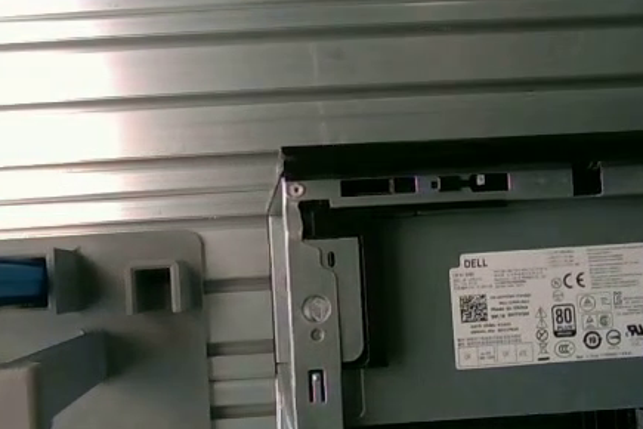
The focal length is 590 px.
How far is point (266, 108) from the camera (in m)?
0.374
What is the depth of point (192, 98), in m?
0.373
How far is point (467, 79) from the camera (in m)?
0.376
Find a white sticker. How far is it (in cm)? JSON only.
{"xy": [534, 306], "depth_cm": 21.6}
